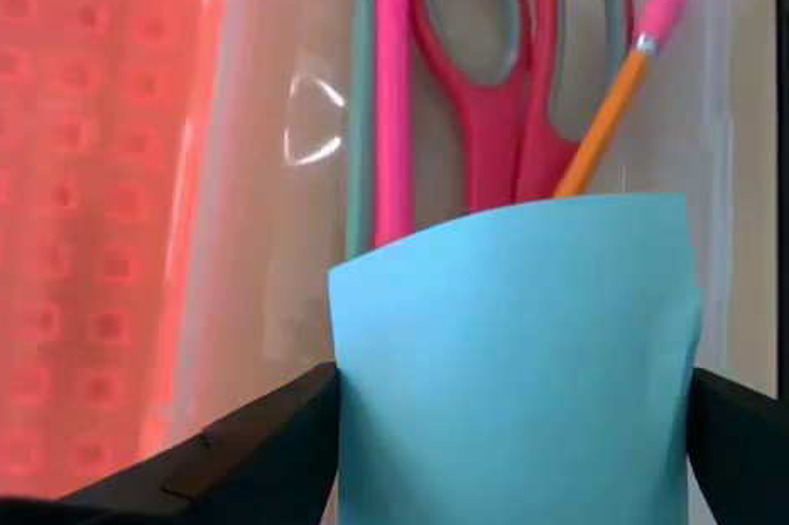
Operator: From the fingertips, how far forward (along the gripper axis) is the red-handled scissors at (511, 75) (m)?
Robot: 0.083
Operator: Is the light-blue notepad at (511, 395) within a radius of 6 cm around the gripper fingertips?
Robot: Yes.
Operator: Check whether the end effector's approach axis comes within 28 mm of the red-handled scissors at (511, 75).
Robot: No.
